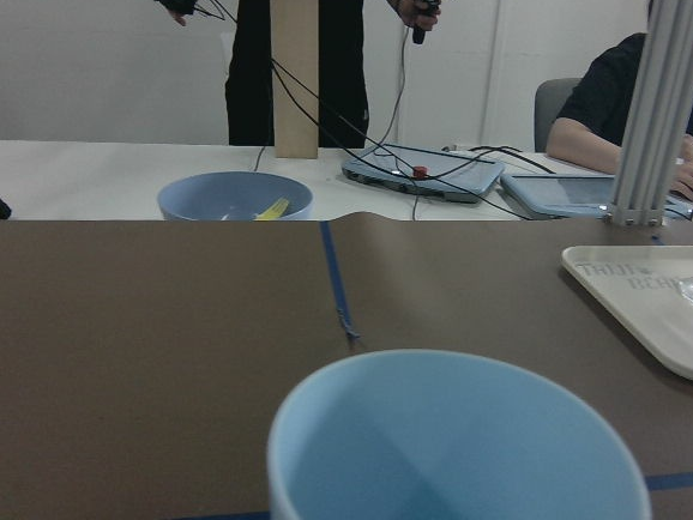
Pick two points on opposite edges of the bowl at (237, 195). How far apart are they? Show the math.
True size ≈ 19.5 cm
Edges: (158, 195), (312, 195)
Size in pixels = 312 - 158 = 154 px
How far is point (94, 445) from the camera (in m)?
0.329
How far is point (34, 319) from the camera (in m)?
0.436
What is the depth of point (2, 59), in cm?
215.0
